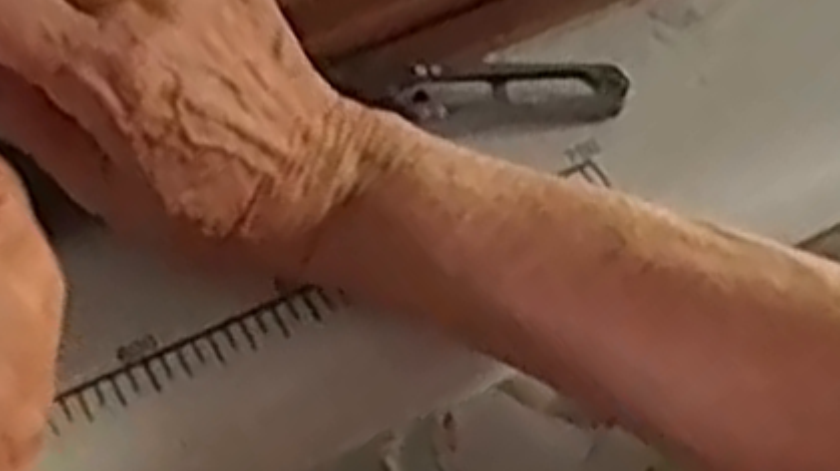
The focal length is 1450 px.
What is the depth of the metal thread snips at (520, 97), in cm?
46.3
